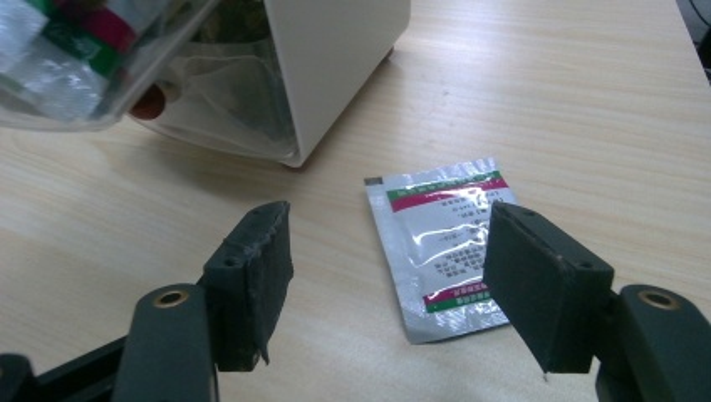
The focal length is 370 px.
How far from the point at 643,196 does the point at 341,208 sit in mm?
148

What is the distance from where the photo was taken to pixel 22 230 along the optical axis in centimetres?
18.9

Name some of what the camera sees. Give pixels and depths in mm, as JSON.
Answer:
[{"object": "packet", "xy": [445, 243], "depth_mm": 160}]

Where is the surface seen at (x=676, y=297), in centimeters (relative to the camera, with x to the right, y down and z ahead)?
(5.8, 1.7, 6.5)

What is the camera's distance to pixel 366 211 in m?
0.182

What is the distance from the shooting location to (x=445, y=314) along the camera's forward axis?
14.2 centimetres

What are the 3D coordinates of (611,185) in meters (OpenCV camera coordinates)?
(0.130, -0.009, 0.182)

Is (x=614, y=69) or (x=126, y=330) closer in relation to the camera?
(x=126, y=330)

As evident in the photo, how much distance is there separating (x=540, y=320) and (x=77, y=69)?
0.111m

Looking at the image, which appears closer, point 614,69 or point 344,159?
point 344,159

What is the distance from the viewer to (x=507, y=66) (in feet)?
0.839

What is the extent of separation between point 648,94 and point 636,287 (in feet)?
0.732

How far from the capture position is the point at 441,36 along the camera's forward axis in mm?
287

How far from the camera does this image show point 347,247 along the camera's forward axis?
0.170 meters

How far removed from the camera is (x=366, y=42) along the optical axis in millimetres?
203

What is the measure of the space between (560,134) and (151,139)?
0.248m

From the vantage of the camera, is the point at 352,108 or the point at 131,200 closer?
the point at 131,200

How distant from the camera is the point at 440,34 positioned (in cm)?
29.0
